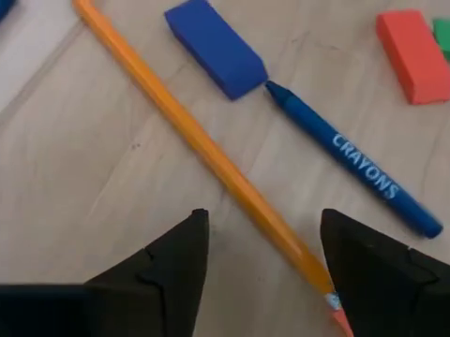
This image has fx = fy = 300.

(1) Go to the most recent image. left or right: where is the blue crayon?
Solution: Right.
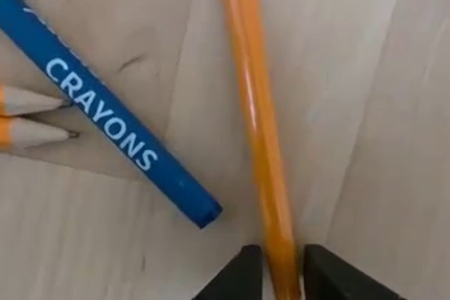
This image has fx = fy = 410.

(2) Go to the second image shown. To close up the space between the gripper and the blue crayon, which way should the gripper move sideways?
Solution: Left.
